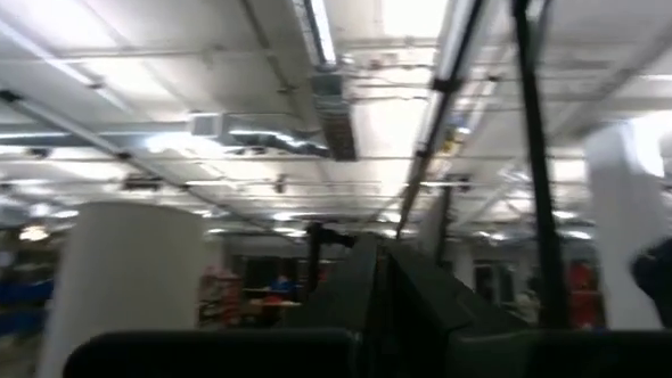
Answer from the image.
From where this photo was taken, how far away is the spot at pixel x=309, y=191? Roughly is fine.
Seen from the camera, the spot at pixel x=309, y=191 lies at a depth of 5.1 m.
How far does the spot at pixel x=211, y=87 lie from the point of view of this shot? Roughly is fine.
Relative to the camera, the spot at pixel x=211, y=87 sits at a depth of 3.3 m.
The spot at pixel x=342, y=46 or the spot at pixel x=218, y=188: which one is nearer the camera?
The spot at pixel x=342, y=46 and the spot at pixel x=218, y=188 differ in depth, and the closer of them is the spot at pixel x=342, y=46.
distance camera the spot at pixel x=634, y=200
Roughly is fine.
Relative to the camera, the spot at pixel x=634, y=200 sits at a depth of 3.3 m.
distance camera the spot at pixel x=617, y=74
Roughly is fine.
In camera coordinates, the spot at pixel x=617, y=74 has a depth of 2.9 m.
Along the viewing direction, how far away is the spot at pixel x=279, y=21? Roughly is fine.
The depth of the spot at pixel x=279, y=21 is 2.6 m.
